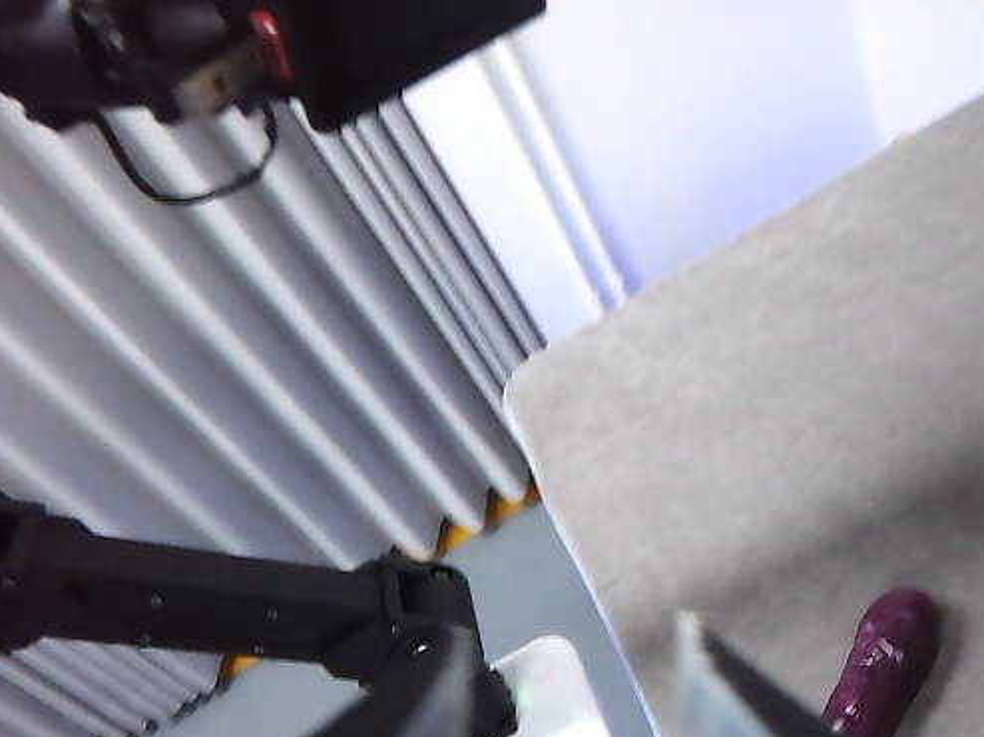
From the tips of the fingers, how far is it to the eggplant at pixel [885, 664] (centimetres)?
42.2
